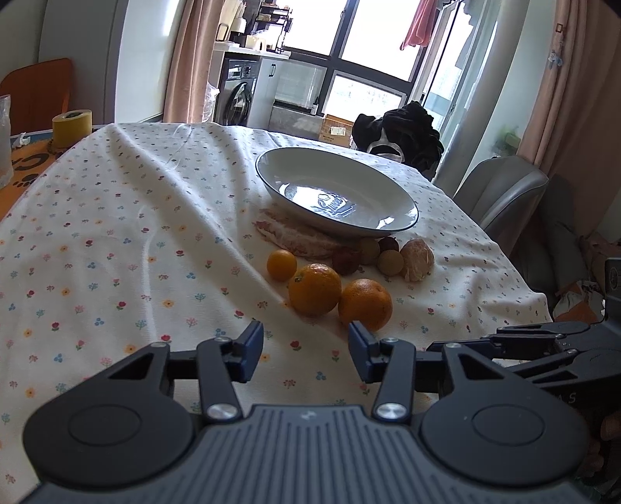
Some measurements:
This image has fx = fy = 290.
(1) From the camera's point of view, is the spot at pixel column 337, row 103 more than 120 centimeters away? Yes or no?
Solution: Yes
(2) I want to know how far the spot at pixel column 458, row 92 is from the spot at pixel column 142, row 140. Answer in a sentence.
Solution: It's about 167.2 centimeters.
(3) Is it the spot at pixel column 142, row 140 or the spot at pixel column 406, row 80 that's closer to the camera? Tell me briefly.
Solution: the spot at pixel column 142, row 140
(4) What is the distance between the spot at pixel column 514, row 167 and the spot at pixel column 337, row 103, measured point to point? Answer in a sentence.
Solution: It comes to 212.6 centimeters.
(5) Between the spot at pixel column 112, row 62 and the spot at pixel column 514, row 167, which is nearer the lens? Tell me briefly.
Solution: Closer: the spot at pixel column 112, row 62
(6) Depth-wise, which is further back, the spot at pixel column 458, row 92 or the spot at pixel column 212, row 142? Answer in a sentence.
Solution: The farther one is the spot at pixel column 458, row 92.
